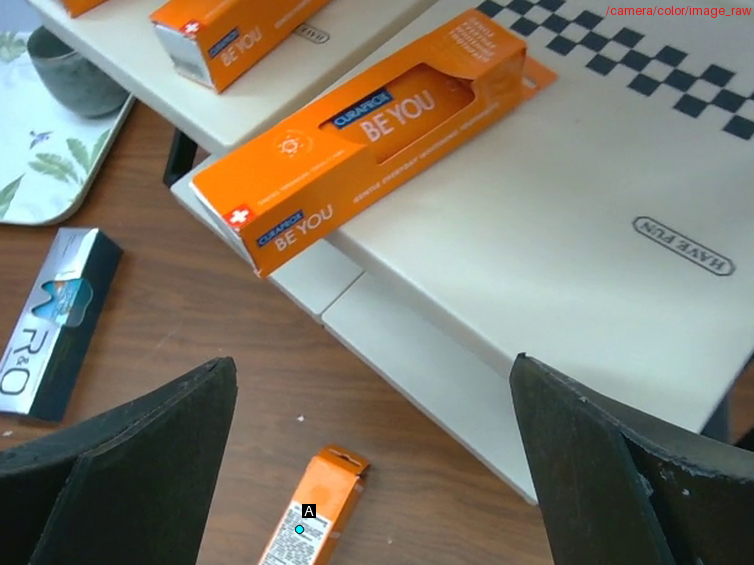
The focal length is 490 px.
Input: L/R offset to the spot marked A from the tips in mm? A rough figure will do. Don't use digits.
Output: Fifty-five millimetres left
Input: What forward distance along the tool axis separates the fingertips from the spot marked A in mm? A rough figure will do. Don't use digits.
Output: Twenty millimetres
